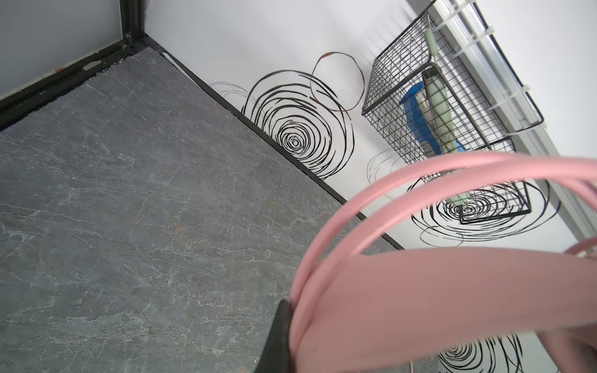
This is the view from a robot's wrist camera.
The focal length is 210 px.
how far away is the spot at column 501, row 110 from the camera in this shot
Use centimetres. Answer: approx. 34.7 cm
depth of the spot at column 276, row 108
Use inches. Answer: approx. 21.1 in
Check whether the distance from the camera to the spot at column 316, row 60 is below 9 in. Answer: no
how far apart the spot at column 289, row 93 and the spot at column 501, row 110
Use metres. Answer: approx. 0.400 m
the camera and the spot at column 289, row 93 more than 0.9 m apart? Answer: no
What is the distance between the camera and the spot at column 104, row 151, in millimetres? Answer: approx. 351 mm
